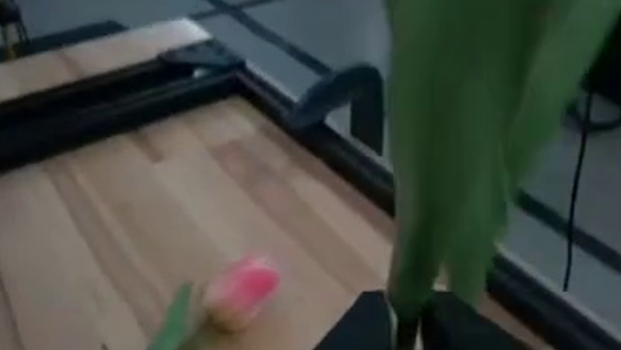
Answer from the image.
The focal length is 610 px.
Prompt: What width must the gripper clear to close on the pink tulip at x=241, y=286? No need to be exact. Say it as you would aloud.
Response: Three centimetres.

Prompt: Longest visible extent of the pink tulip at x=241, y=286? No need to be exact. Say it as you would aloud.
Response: Five centimetres.

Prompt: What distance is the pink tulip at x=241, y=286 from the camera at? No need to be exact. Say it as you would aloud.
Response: Thirty-four centimetres.

